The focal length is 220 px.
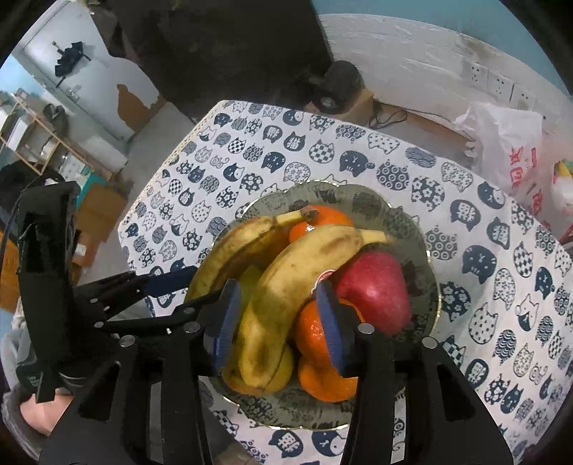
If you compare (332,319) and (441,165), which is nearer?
(332,319)

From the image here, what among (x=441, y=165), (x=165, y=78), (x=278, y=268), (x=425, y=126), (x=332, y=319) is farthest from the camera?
(x=425, y=126)

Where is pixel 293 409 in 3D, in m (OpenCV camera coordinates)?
(0.017, 0.183, 0.172)

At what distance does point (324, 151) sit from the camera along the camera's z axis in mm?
288

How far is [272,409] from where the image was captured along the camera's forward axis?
178 mm

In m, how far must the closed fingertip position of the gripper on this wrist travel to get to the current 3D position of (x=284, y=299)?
0.007

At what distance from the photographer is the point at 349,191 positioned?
0.705ft

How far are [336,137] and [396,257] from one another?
0.613 feet

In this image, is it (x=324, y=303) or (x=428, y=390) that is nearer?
(x=428, y=390)

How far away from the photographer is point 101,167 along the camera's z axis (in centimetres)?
140.6

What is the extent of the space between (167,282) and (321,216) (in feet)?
0.491

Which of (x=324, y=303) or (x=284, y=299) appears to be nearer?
(x=324, y=303)

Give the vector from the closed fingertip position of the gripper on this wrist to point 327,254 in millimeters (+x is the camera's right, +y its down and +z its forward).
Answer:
(32, -21, 14)

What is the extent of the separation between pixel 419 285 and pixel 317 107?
0.719m

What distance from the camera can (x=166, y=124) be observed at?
157.7cm

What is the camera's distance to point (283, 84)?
620mm

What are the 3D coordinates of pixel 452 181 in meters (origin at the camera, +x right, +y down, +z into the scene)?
(0.198, -0.056, 0.187)

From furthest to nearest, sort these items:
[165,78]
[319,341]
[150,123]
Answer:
[150,123] → [165,78] → [319,341]

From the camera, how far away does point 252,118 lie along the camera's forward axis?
37.9 centimetres

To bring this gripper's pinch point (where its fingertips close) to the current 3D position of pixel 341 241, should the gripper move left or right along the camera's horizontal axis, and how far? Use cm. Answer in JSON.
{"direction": "right", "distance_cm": 4.3}

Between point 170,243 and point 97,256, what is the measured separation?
1.404 m

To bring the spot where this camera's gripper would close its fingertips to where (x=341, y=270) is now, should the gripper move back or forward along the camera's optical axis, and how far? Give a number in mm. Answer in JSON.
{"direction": "forward", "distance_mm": 32}

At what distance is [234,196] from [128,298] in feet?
0.754

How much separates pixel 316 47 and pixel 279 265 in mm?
823

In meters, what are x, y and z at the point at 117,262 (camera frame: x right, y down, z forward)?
(-0.949, 0.181, 1.062)

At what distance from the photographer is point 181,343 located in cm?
6.8

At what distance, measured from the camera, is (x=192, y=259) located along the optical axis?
0.318 m
